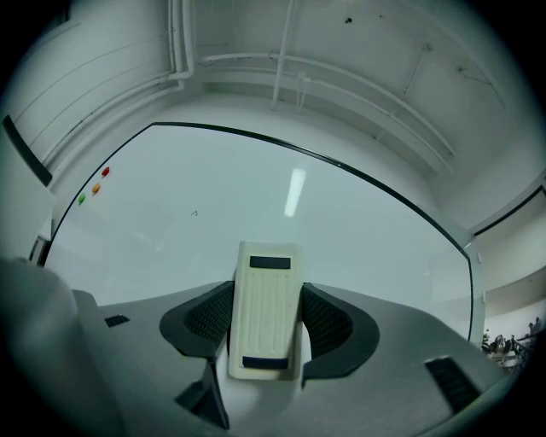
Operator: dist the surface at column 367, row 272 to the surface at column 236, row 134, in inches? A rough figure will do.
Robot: About 13 inches.
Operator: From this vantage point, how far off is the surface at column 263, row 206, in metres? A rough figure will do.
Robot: Looks like 0.16 metres.
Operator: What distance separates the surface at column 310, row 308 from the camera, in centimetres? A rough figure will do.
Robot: I'd say 8 centimetres.
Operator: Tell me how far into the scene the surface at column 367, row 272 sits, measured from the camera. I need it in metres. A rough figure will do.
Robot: About 0.13 metres.
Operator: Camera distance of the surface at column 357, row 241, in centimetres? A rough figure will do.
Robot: The surface at column 357, row 241 sits about 15 centimetres away.
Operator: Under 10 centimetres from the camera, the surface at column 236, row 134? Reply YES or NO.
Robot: NO
